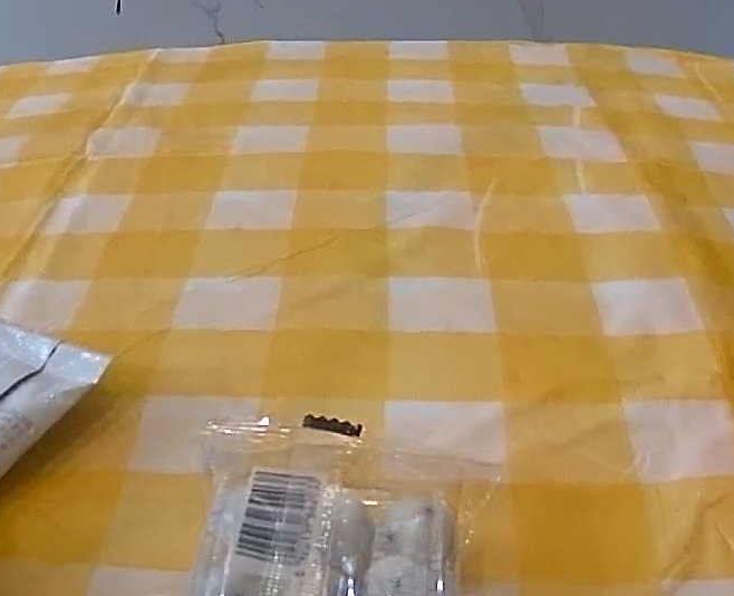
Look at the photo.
The camera sees the spot at <34, 376> at a depth of 0.21 meters.
The camera is separated from the spot at <549, 6> by 1.39 meters.
As far as I can tell, the spot at <96, 337> is 0.24 meters from the camera.
Depth-wise, the spot at <435, 96> exceeds the spot at <11, 534> by 0.19 meters.
The depth of the spot at <446, 219> is 0.29 meters.
